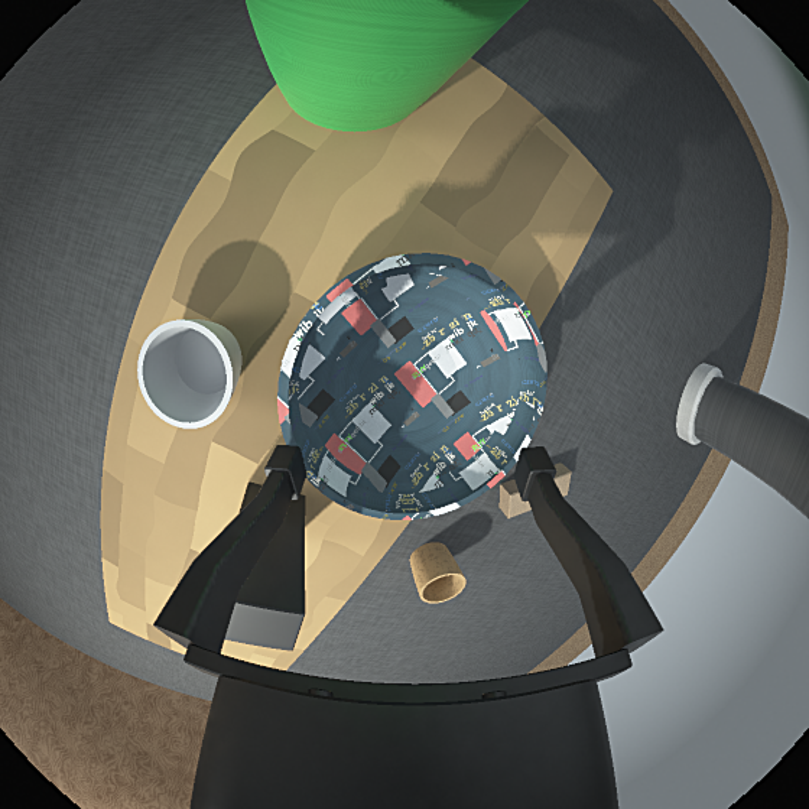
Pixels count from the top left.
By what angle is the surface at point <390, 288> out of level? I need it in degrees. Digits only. 40
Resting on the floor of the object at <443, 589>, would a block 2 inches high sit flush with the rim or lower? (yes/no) No
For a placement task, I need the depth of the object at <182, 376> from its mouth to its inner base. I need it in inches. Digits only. 1
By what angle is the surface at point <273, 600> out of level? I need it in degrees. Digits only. 89
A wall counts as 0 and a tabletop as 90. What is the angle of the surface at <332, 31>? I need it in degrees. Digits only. 2
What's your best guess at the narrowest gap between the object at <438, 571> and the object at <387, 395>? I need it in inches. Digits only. 2
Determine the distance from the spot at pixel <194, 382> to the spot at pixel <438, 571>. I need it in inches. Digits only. 7
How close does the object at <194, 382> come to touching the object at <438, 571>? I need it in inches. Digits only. 6
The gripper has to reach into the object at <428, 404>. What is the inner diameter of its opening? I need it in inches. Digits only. 5
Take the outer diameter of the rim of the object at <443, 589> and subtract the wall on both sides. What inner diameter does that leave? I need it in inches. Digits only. 1
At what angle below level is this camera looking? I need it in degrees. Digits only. 65
